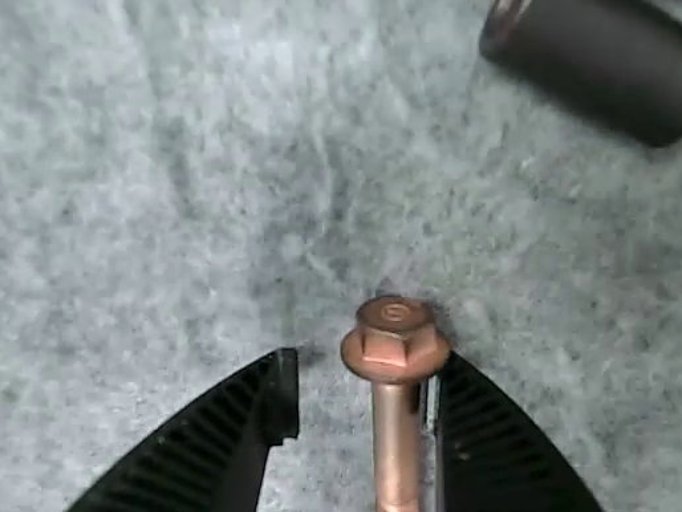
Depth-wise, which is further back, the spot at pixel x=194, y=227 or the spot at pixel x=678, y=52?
The spot at pixel x=194, y=227
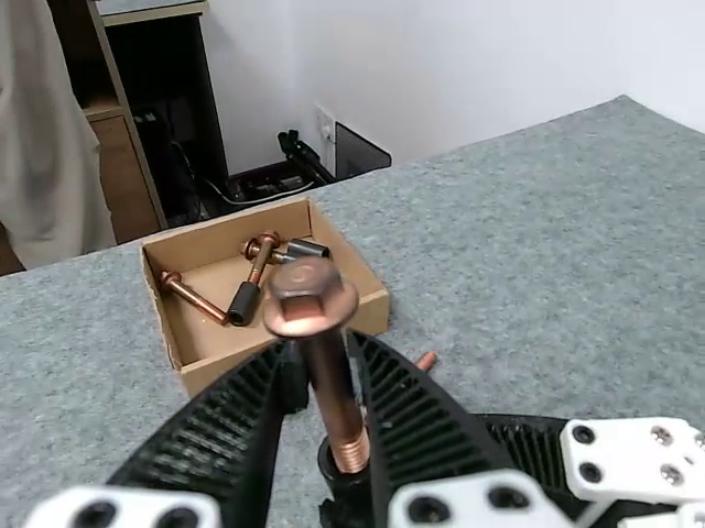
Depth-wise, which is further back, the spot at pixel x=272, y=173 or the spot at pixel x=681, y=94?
The spot at pixel x=272, y=173
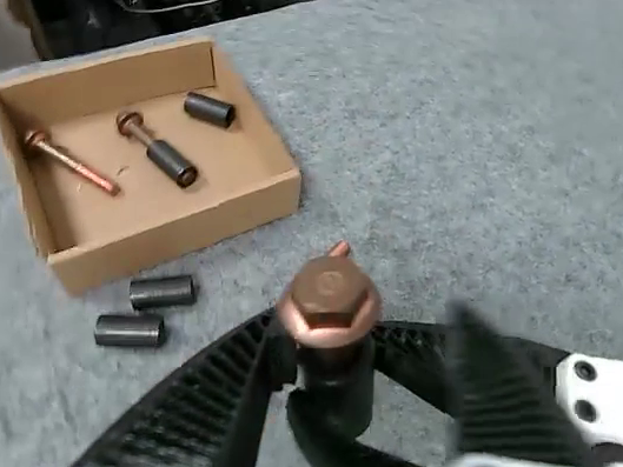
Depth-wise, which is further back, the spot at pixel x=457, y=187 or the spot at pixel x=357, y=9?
The spot at pixel x=357, y=9
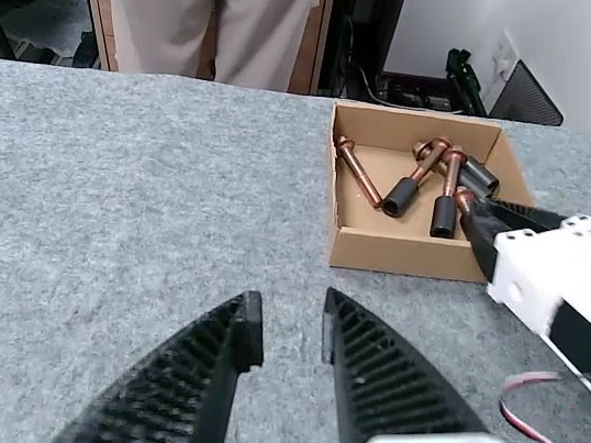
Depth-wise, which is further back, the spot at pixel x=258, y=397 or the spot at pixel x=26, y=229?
The spot at pixel x=26, y=229
